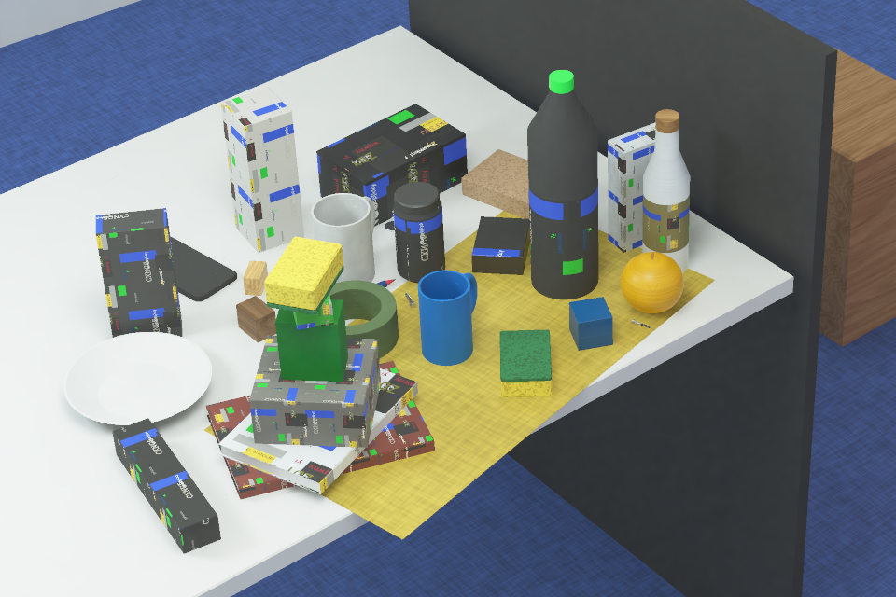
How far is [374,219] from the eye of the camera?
310.1 cm

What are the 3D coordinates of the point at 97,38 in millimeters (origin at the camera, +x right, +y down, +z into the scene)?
(-766, -568, 5103)

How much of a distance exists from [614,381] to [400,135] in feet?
1.709

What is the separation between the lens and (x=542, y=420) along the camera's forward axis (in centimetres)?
282.8

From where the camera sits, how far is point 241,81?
4.933m

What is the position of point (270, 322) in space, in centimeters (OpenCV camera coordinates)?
(-22.6, 3.0, 297.2)

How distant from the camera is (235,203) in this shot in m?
3.147

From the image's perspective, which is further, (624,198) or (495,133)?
(495,133)

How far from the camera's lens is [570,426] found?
3724 mm

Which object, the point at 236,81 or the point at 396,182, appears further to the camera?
the point at 236,81

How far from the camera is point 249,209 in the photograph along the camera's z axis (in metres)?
3.102

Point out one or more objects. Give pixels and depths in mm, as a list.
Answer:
- box (316, 401): 2715 mm

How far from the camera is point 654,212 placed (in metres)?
2.991

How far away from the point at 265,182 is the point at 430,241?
0.783ft

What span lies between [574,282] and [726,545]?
0.671 meters

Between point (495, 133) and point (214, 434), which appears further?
point (495, 133)

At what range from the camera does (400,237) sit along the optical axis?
9.916ft

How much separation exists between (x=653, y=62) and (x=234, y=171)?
58.1cm
